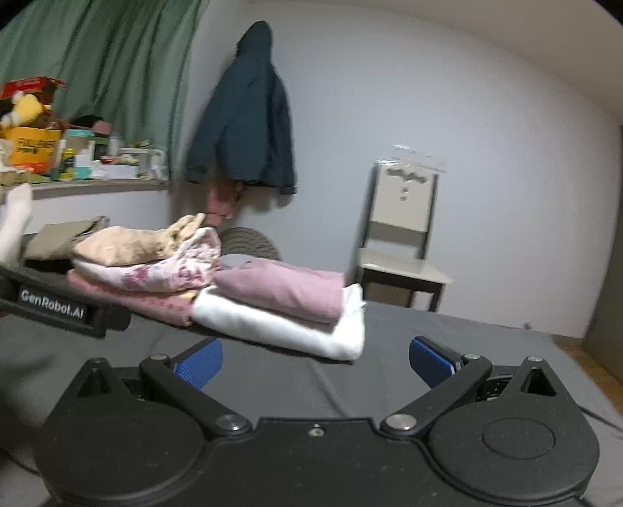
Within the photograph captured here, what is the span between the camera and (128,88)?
1033 mm

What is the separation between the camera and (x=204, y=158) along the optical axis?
43.25 inches

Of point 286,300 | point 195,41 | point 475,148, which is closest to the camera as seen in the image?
point 286,300

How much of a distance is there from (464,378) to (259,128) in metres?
1.426

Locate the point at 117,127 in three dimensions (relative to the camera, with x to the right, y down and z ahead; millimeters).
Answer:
(-1044, -763, 1113)

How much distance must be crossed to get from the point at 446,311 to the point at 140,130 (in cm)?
202.3

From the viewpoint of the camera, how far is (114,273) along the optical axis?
0.344 metres

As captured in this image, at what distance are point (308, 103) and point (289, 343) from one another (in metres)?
1.550

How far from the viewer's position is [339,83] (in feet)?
4.696

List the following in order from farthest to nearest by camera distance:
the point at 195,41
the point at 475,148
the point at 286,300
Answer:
the point at 475,148 → the point at 195,41 → the point at 286,300

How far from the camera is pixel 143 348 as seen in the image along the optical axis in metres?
0.289

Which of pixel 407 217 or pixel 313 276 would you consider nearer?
pixel 313 276

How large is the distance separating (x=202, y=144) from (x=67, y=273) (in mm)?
901

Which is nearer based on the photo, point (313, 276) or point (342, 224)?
point (313, 276)

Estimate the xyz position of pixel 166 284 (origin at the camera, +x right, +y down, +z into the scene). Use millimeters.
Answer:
(-196, 15, 346)

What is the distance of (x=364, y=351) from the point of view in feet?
1.260

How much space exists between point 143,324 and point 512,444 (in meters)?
0.404

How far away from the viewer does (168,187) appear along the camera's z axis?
4.124 ft

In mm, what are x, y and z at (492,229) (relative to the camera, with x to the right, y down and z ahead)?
(1104, -270, 1556)

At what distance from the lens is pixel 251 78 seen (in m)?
1.142

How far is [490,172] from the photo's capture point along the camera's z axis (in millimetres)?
1477

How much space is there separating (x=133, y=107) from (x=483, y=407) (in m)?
1.654

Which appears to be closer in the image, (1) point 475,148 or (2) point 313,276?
(2) point 313,276
